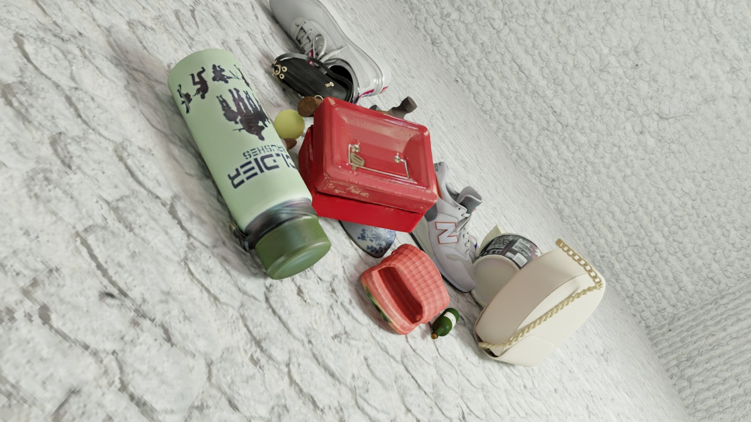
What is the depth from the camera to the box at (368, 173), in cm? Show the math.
Edge pixels: (298, 166), (434, 166)
Physical size across the line of sight ~ 17.1 cm
Size in pixels = 434 - 298 = 136 px
Focal length ~ 540 px
Distance from the camera = focal length * physical size / size in pixels = 540 * 17.1 / 136 = 67.9 cm
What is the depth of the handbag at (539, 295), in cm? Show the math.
Edge pixels: (489, 357), (586, 260)
Physical size across the line of sight ~ 21.9 cm
Size in pixels = sqrt((586 - 489)**2 + (357 - 260)**2) = 137 px
Distance from the camera = focal length * physical size / size in pixels = 540 * 21.9 / 137 = 86.3 cm
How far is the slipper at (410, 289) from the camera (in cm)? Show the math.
Edge pixels: (384, 258), (429, 320)
Physical size across the line of sight ~ 10.4 cm
Size in pixels = sqrt((429 - 384)**2 + (320 - 258)**2) = 77 px
Distance from the camera = focal length * physical size / size in pixels = 540 * 10.4 / 77 = 72.9 cm
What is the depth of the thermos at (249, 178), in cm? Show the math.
Edge pixels: (198, 52), (299, 273)
Physical size across the line of sight ~ 23.7 cm
Size in pixels = sqrt((299 - 198)**2 + (273 - 52)**2) = 243 px
Distance from the camera = focal length * physical size / size in pixels = 540 * 23.7 / 243 = 52.7 cm
